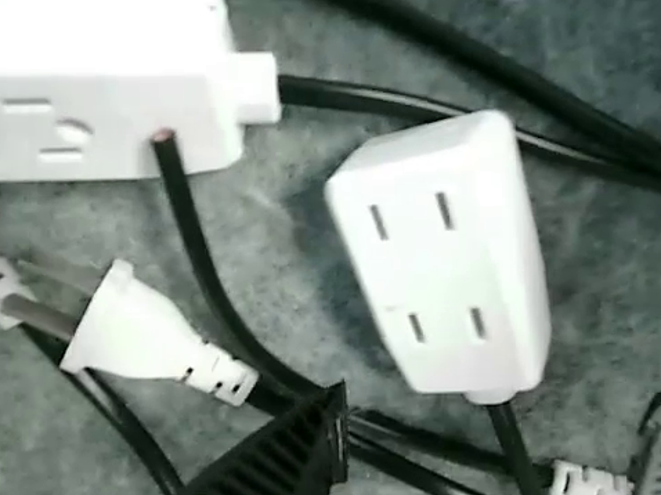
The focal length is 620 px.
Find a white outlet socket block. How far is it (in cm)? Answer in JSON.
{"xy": [439, 253], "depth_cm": 10.8}
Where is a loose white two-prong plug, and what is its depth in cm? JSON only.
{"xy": [136, 331], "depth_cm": 13.2}
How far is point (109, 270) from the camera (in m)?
0.131
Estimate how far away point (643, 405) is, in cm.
14.5
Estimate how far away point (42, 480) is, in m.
0.163
